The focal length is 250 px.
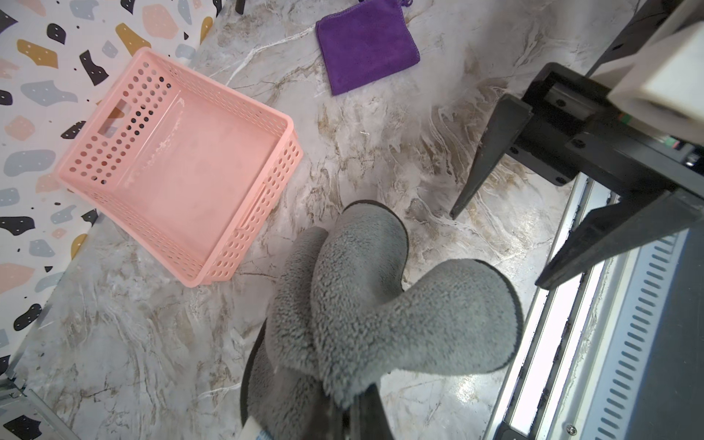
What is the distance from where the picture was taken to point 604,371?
0.297 m

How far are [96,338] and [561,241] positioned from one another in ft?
2.394

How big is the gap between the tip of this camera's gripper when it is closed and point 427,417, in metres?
0.301

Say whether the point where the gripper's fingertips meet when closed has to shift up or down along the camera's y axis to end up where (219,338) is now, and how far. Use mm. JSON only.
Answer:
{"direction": "down", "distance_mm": 109}

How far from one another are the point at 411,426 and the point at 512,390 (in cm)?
13.4

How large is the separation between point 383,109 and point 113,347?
1.890 feet

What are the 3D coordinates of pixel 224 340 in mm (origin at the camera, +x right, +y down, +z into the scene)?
(-188, 161, 375)

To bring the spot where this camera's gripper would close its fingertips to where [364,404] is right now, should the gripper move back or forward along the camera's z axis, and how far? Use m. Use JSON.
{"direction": "back", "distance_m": 0.027}

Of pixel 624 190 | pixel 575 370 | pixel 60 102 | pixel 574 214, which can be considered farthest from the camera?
pixel 60 102

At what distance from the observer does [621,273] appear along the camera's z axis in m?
0.315

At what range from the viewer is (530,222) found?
1.136 feet

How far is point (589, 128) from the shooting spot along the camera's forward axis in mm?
146

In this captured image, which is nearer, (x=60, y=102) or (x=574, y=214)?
(x=574, y=214)

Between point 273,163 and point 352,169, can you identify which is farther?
point 352,169

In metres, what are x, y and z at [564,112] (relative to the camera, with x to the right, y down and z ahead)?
(0.143, -0.071, 0.163)

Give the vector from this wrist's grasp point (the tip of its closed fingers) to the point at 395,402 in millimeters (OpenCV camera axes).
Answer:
(62, 165, 229)

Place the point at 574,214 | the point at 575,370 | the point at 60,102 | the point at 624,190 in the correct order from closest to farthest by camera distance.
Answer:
the point at 624,190, the point at 575,370, the point at 574,214, the point at 60,102

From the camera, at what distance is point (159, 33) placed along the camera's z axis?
46.9 cm

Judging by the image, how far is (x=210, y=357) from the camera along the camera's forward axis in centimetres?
37.2

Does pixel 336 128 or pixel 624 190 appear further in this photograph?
pixel 336 128

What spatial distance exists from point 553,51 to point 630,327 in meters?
0.392

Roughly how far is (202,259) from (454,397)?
41.6 cm

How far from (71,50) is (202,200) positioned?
27.5 centimetres

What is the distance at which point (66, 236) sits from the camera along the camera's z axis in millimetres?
447

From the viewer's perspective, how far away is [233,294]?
0.388m

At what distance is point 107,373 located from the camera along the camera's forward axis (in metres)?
0.391

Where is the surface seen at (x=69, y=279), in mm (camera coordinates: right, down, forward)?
(-497, 86, 439)
